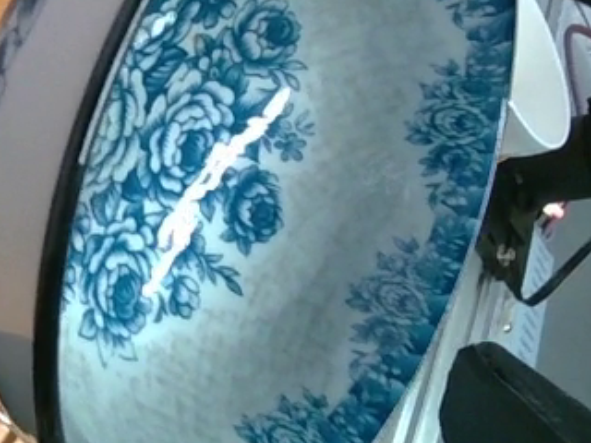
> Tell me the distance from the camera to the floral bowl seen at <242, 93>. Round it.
about 15 cm
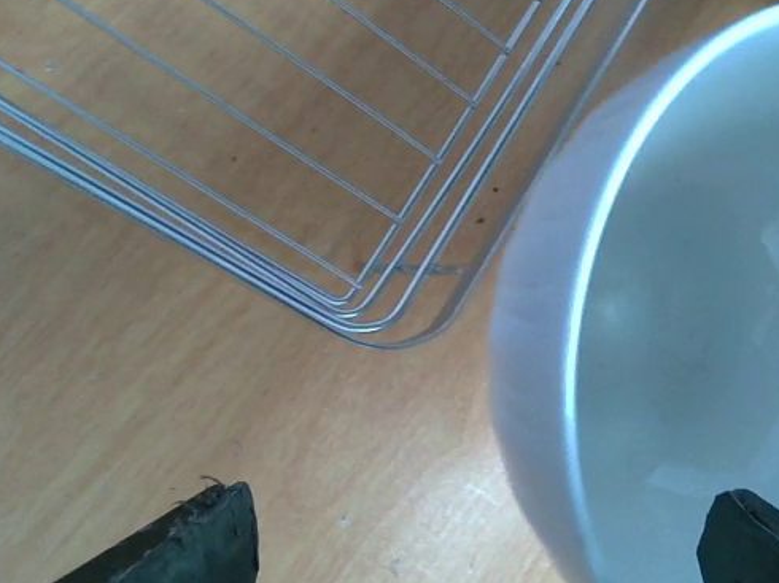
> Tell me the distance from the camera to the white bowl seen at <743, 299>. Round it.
about 16 cm
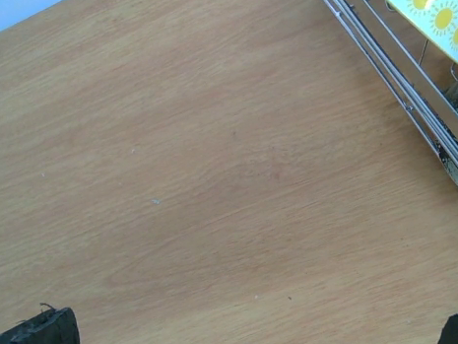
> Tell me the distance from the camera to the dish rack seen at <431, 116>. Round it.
about 21 cm
